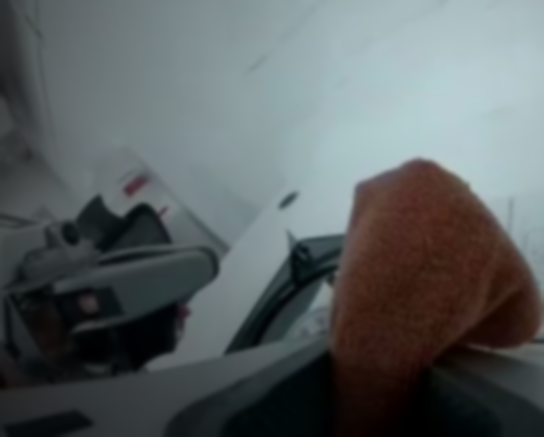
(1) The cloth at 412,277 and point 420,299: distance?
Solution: ~7mm
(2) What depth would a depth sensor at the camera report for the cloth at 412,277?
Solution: ~79mm
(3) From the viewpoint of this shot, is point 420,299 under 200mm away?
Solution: yes
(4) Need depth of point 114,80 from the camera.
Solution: ~1165mm
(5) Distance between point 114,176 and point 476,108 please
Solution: ~1623mm
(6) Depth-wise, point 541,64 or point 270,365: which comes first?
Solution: point 270,365
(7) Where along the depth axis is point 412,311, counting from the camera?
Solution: ~76mm
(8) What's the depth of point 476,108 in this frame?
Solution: ~400mm
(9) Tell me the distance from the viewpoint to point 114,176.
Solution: ~1527mm
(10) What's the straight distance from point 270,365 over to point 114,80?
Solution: ~1409mm
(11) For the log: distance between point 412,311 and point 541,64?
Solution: ~478mm
